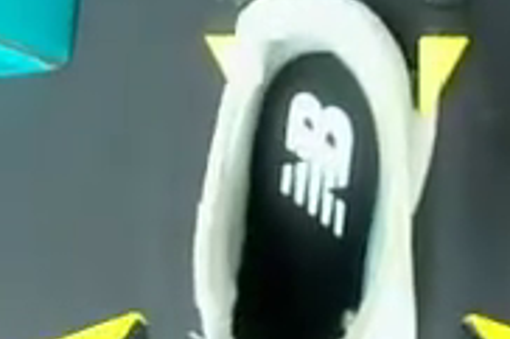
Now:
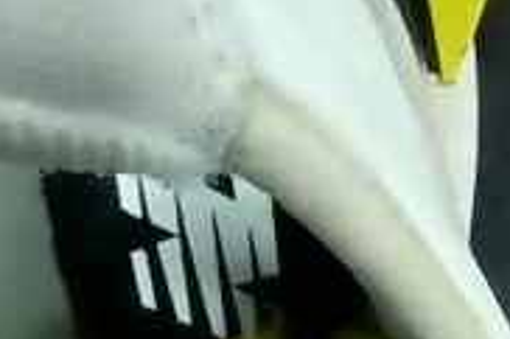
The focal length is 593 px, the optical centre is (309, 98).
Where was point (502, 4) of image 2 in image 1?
[452, 98]
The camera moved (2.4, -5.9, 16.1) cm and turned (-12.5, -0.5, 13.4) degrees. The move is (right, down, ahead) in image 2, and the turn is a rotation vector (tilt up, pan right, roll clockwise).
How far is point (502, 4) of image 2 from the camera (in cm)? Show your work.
Match in image 1: (452, 98)
Lens distortion: too large to triangulate
Depth by eye ≈ 12.0 cm
